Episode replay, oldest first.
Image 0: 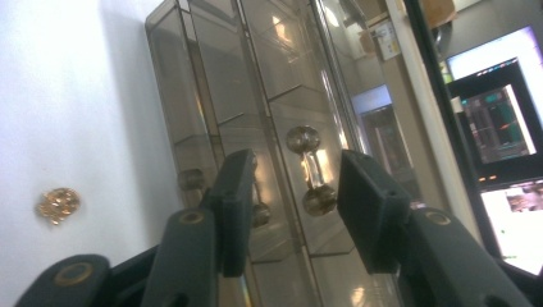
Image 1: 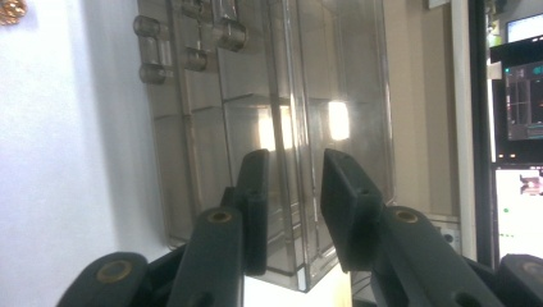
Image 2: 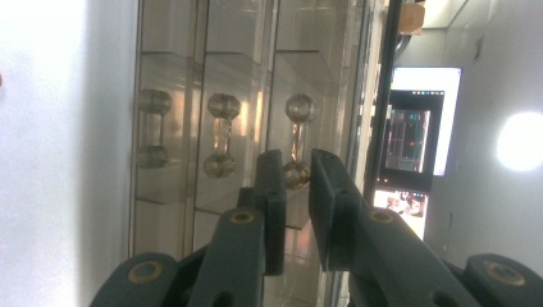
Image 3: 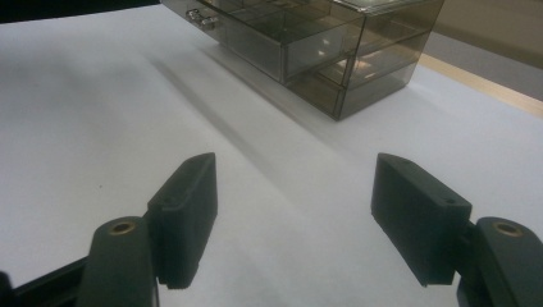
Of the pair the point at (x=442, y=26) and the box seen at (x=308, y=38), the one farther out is the point at (x=442, y=26).
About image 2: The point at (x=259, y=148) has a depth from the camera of 10.2 centimeters.
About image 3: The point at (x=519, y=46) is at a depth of 196.9 centimeters.
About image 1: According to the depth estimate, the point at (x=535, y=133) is 118.7 centimeters from the camera.
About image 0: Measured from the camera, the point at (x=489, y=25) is 251.3 centimeters away.
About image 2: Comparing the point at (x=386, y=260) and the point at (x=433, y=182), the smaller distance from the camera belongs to the point at (x=386, y=260).
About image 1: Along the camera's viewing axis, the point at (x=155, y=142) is 17.0 centimeters out.
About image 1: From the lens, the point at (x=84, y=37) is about 14.4 centimeters away.
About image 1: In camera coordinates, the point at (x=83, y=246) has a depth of 14.2 centimeters.
